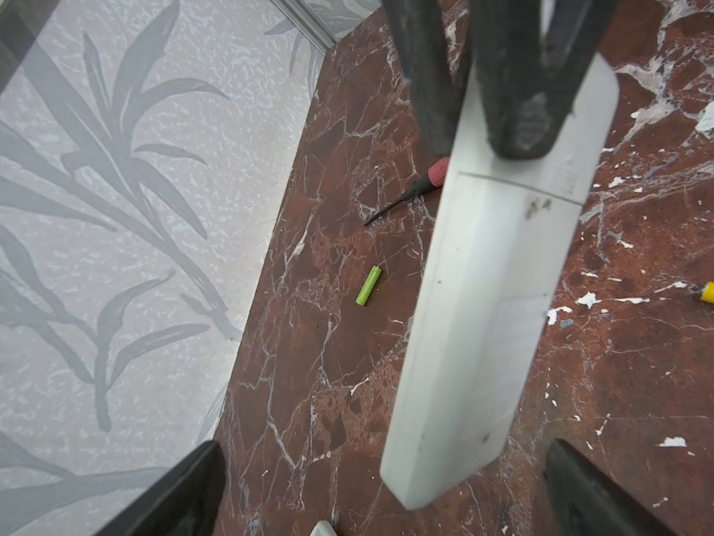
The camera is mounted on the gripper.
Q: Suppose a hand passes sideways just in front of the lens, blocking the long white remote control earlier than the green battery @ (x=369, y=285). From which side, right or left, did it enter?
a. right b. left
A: a. right
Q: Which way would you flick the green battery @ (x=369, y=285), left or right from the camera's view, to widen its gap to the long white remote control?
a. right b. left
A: b. left
